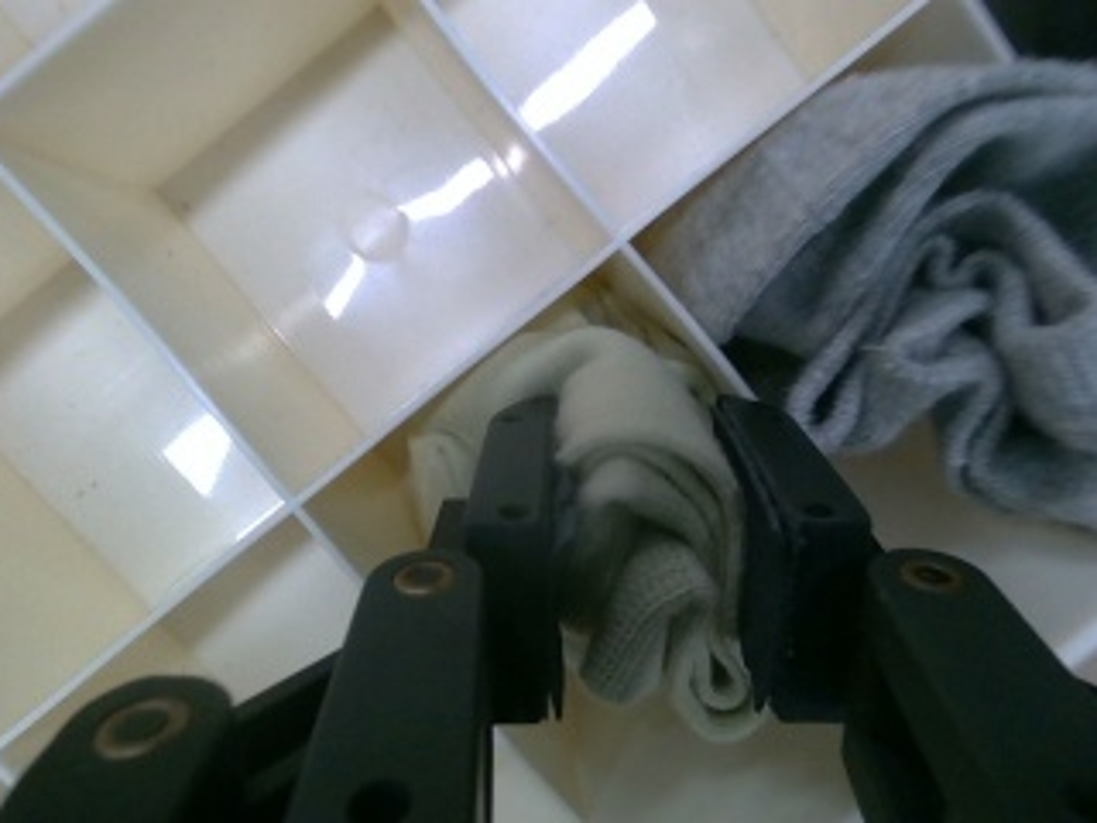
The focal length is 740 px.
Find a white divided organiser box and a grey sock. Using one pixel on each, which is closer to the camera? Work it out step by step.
White divided organiser box: pixel (214, 214), depth ~ 13.9 cm
Grey sock: pixel (947, 252), depth ~ 8.9 cm
Compare the depths: 8.9 < 13.9
Answer: grey sock
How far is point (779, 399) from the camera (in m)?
0.092
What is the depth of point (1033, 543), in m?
0.095
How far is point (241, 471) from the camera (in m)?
0.147
